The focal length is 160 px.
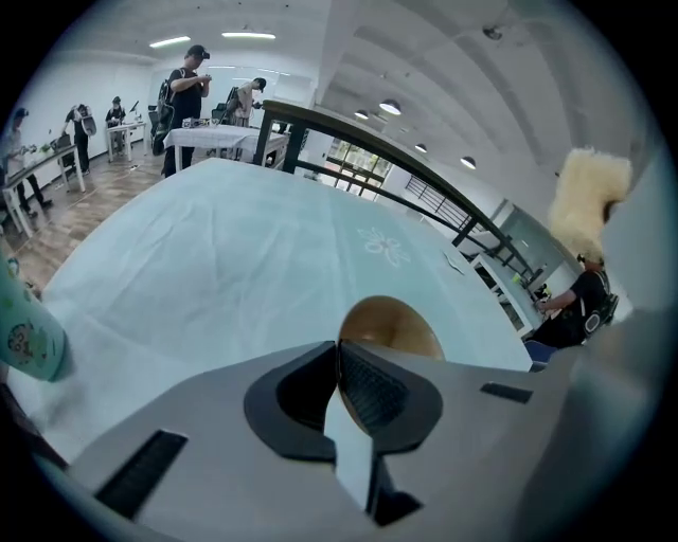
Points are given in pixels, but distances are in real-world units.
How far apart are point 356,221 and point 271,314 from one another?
1.119ft

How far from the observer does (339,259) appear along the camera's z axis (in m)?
0.285

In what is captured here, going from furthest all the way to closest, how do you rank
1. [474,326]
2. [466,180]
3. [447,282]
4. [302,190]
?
[466,180] → [302,190] → [447,282] → [474,326]

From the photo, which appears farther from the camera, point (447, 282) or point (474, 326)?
point (447, 282)

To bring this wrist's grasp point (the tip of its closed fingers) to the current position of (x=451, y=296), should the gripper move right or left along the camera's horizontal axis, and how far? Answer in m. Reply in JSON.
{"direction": "right", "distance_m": 0.281}

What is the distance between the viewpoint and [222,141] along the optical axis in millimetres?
946

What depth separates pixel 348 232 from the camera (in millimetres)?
368

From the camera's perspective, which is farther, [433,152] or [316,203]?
[433,152]

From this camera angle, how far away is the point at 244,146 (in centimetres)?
101.4

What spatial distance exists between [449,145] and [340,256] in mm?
6765

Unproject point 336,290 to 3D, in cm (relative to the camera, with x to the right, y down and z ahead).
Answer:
(0.0, 3.7, 23.2)

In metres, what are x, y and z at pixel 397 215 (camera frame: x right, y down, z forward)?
(0.263, -0.215, 0.642)

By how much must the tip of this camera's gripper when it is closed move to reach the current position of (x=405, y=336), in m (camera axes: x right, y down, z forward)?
(0.056, 0.012, 0.024)

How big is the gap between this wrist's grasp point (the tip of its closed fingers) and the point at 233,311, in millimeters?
128

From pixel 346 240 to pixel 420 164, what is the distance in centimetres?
71.8

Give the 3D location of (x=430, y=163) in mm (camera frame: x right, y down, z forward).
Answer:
(3705, -4013, 5105)

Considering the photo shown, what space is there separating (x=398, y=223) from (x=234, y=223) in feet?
1.716

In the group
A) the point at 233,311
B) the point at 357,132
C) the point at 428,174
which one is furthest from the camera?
the point at 428,174

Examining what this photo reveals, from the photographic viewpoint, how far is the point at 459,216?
15.275 ft

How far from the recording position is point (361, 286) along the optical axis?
25.7 cm

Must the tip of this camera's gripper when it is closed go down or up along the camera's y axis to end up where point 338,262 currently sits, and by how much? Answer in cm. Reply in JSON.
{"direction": "up", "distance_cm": 6.0}

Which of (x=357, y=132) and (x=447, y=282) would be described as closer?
(x=447, y=282)

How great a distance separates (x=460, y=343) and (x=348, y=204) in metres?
0.480

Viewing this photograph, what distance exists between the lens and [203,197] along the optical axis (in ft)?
0.880

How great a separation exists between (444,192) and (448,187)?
3.7 cm

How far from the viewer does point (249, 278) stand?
0.623ft

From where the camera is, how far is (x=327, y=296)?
217 millimetres
